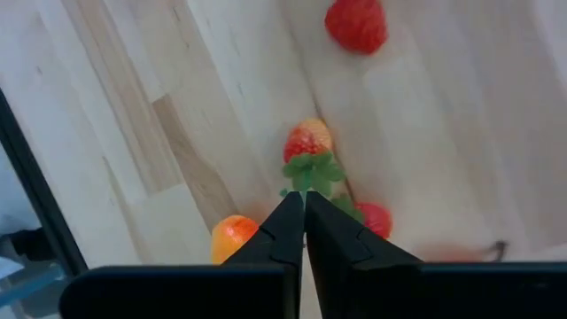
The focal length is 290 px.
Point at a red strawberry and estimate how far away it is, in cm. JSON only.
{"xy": [355, 19], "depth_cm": 11.3}
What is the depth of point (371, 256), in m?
0.062
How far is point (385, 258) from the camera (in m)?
0.061
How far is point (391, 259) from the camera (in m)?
0.060
